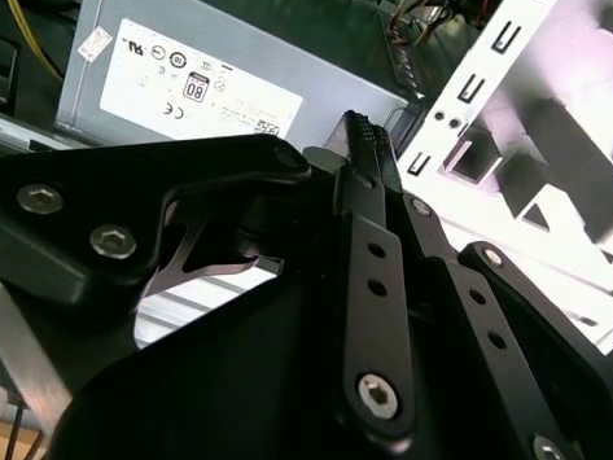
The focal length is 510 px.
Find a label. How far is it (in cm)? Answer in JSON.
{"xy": [167, 87], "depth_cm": 21.3}
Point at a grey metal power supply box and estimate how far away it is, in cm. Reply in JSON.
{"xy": [208, 38], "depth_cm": 20.2}
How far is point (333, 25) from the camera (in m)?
0.255
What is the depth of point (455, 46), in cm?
25.4
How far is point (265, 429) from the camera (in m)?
0.062
